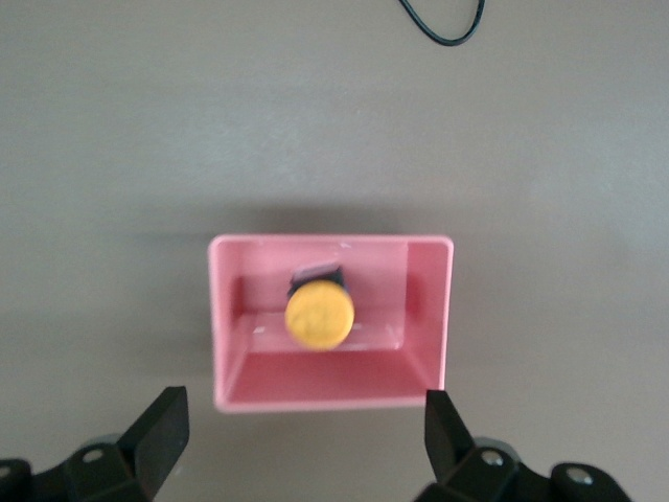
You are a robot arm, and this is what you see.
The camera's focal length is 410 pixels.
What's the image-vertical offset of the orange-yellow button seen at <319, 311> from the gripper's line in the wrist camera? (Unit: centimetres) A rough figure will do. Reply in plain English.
In the tool frame, the up-or-down offset from the tool line to the orange-yellow button seen at <319, 311> is 2 cm up.
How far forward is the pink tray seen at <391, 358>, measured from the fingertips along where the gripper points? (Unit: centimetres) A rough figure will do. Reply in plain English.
The fingertips would draw level with the pink tray seen at <391, 358> after a forward move of 14 cm.
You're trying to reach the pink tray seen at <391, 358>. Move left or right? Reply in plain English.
The pink tray seen at <391, 358> lies to the gripper's right.
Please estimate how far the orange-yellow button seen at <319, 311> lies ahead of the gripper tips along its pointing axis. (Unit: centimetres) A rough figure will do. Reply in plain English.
Projected onto the approach axis, the distance from the fingertips to the orange-yellow button seen at <319, 311> comes to 7 cm.
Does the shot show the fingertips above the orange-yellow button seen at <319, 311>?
No.
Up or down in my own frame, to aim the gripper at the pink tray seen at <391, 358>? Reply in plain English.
For pointing at the pink tray seen at <391, 358>, the required vertical shift in the gripper's own frame is down.
